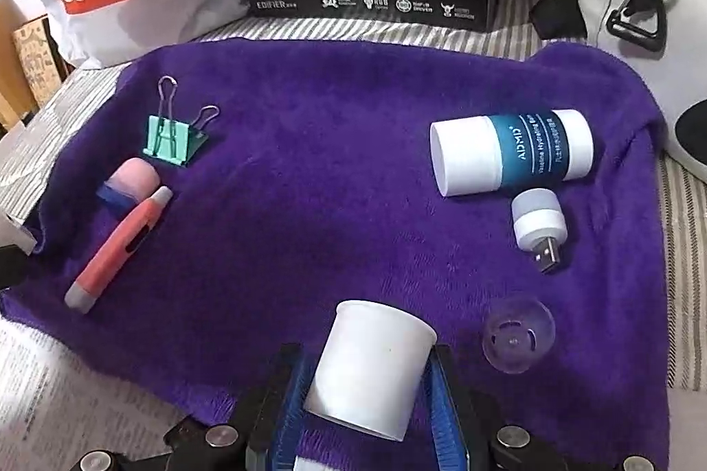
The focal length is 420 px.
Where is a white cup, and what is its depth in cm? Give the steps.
Location: (372, 362)
Edge pixels: (351, 427), (391, 307)
Size in pixels = √((391 - 351)² + (427 - 307)²) = 126 px
Actual size ≈ 3.2 cm
Distance = focal length × actual size / size in pixels = 420 × 3.2 / 126 = 10.7 cm
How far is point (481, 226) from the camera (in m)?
0.193
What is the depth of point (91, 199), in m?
0.230
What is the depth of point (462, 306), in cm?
17.5
